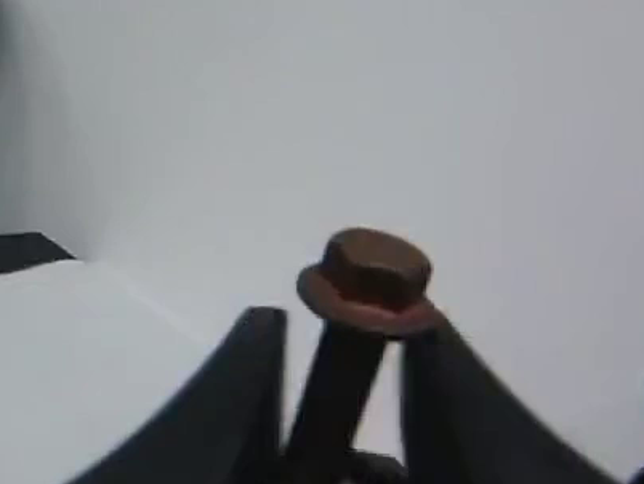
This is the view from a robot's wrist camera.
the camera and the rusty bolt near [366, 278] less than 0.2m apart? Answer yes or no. Yes
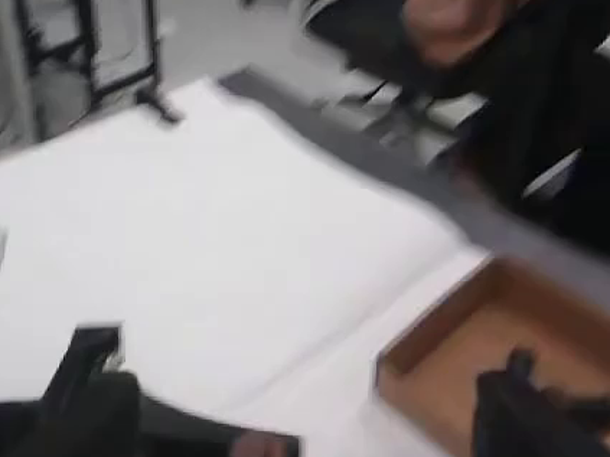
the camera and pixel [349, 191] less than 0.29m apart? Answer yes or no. No
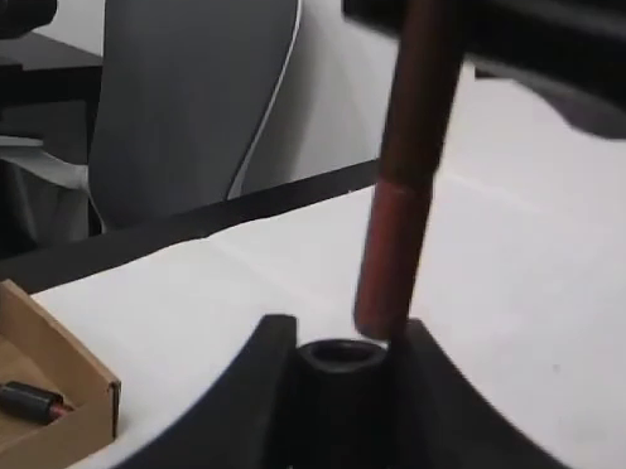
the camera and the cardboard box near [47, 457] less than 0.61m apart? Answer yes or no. Yes
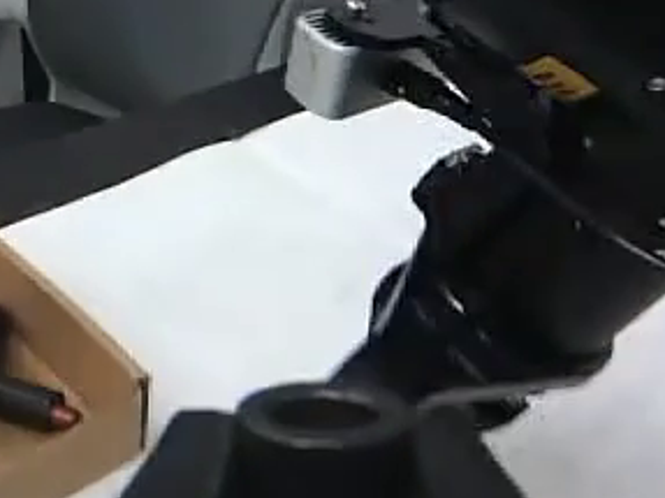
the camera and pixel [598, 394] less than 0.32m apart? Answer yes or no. No
